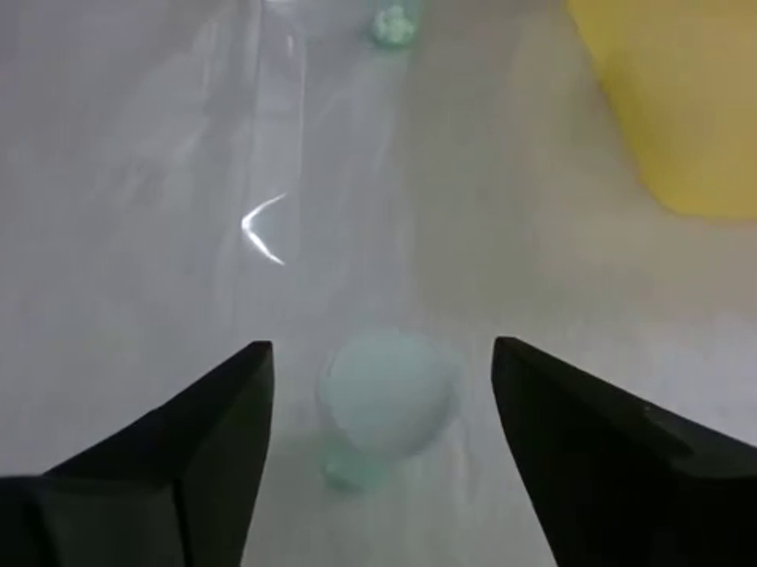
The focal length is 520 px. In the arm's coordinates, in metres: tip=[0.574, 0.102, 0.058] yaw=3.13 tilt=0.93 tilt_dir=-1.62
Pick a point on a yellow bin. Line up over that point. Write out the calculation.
Yellow bin: at (726, 68)
Where the gripper would land: (372, 438)
Offset right in the image ≈ 0.114 m
Offset up in the image ≈ 0.105 m
Image right, in the arm's axes = (cos(yaw), sin(yaw)) = (cos(3.13), sin(3.13)) = (-1.000, 0.012)
Image up, in the arm's axes = (-sin(yaw), cos(yaw)) = (-0.012, -1.000)
Move = offset right · image right + offset up · image up = 0.114 · (-1.000, 0.012) + 0.105 · (-0.012, -1.000) = (-0.115, -0.104) m
Goal = tip + move = (0.574, 0.102) + (-0.115, -0.104) = (0.459, -0.002) m
Length of the move = √((-0.115)² + (-0.104)²) = 0.155 m
Lined up before the move (within 0.02 m)? 0.155 ≥ 0.02, so no
